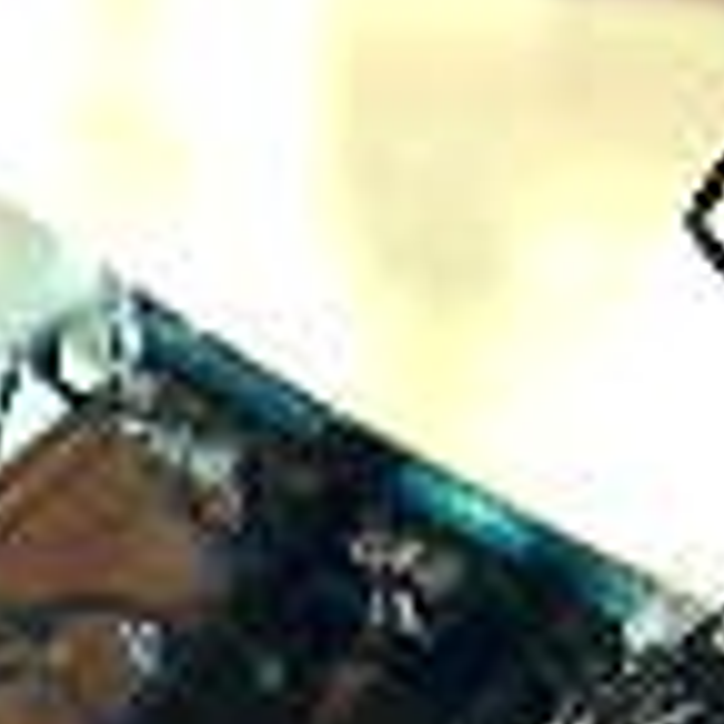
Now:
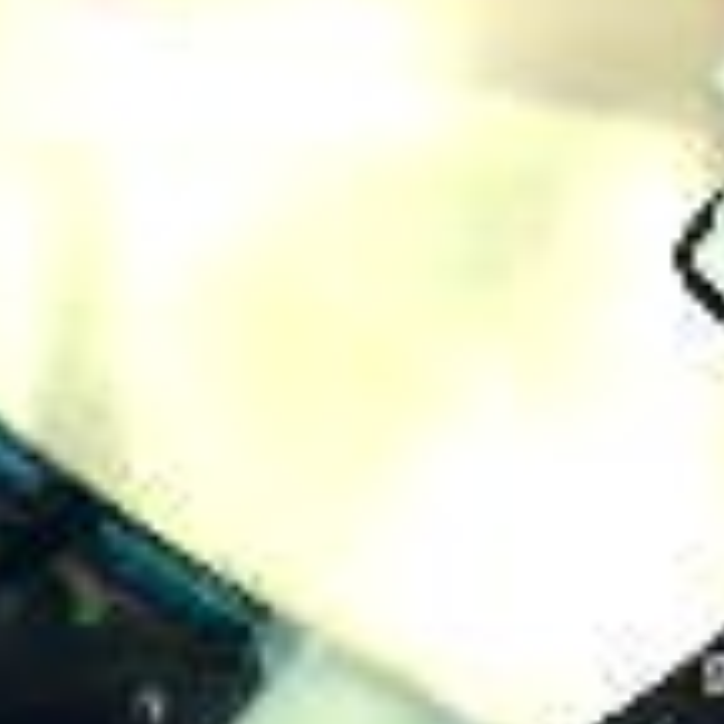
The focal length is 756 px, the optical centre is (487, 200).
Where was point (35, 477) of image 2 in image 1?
[315, 420]
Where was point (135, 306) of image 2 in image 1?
[600, 271]
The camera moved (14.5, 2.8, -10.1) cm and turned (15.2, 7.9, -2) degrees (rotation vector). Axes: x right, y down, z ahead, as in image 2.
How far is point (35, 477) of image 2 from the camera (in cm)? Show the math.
In image 1: (315, 420)
Lens distortion: too large to triangulate
Estimated depth: about 42.5 cm
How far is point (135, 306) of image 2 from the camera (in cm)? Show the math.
In image 1: (600, 271)
Lens distortion: too large to triangulate
Estimated depth: about 29.2 cm
